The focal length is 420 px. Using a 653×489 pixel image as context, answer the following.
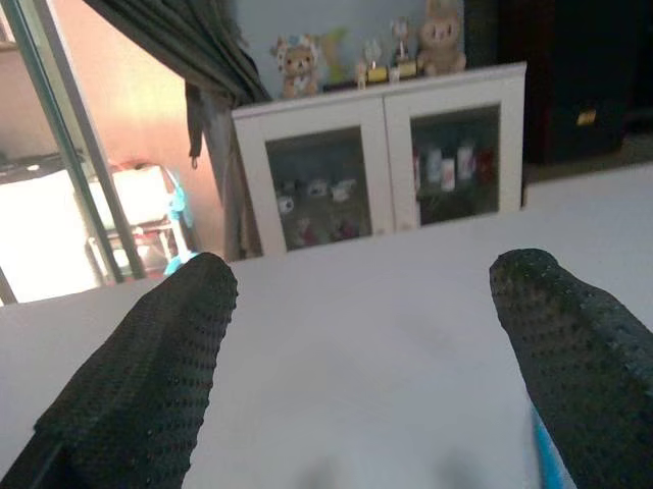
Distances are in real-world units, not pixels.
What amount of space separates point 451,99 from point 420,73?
244 mm

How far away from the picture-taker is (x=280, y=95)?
116.6 centimetres

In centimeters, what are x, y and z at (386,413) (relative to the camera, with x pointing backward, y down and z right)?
(-27.6, 11.2, 3.8)

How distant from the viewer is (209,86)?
1117 mm

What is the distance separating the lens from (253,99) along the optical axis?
116.5cm

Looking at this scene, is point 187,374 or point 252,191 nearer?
point 187,374

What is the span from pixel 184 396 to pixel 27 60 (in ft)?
4.445

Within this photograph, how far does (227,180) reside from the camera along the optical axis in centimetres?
119.0

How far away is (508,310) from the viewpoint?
0.315 feet

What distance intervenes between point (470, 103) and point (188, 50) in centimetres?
72.1

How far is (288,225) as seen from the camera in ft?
3.427

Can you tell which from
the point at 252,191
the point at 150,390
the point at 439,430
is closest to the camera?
the point at 150,390

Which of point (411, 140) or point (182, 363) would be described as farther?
point (411, 140)

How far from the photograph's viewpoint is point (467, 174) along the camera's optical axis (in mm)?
1084

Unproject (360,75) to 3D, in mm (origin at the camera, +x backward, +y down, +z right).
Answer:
(-1135, -454, 88)

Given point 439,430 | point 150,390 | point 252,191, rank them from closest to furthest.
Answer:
1. point 150,390
2. point 439,430
3. point 252,191

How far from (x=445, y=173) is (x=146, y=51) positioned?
2.690 feet

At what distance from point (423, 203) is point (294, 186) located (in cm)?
33.8

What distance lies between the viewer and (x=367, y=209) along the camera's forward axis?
3.439 feet

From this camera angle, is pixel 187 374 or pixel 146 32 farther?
pixel 146 32

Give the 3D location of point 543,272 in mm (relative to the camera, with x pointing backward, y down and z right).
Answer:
(-83, 6, 43)

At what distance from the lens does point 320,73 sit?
1.134 metres

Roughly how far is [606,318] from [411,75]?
1.201 metres
